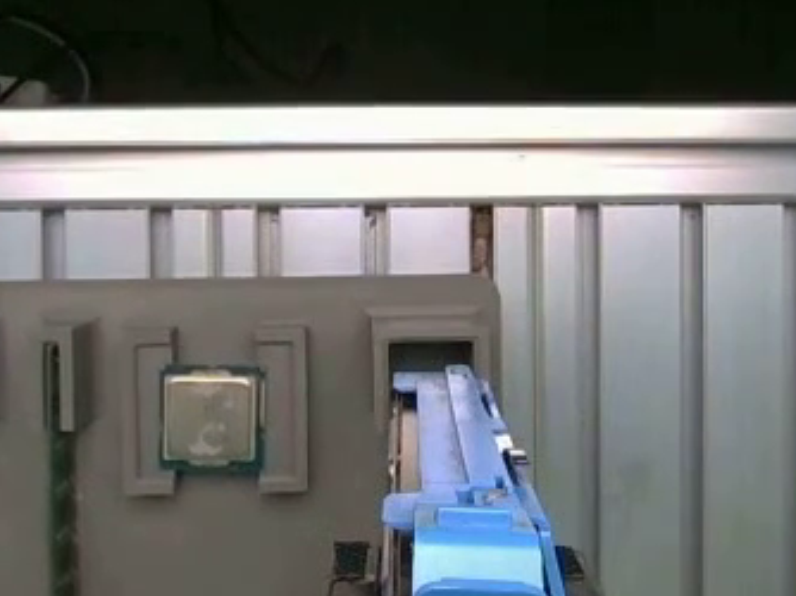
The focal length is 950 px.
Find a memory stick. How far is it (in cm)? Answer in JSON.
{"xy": [58, 513], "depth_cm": 32.2}
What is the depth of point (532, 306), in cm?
35.5
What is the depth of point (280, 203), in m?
0.35
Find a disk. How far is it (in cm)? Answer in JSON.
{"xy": [456, 451], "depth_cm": 19.3}
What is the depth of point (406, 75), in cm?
118.5
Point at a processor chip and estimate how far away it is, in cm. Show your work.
Location: (210, 416)
Endpoints: (210, 368), (210, 470)
Size in the image = 470 - 368 = 102 px
True size ≈ 3.6 cm
Depth = focal length × true size / size in the image = 950 × 3.6 / 102 = 33.5 cm
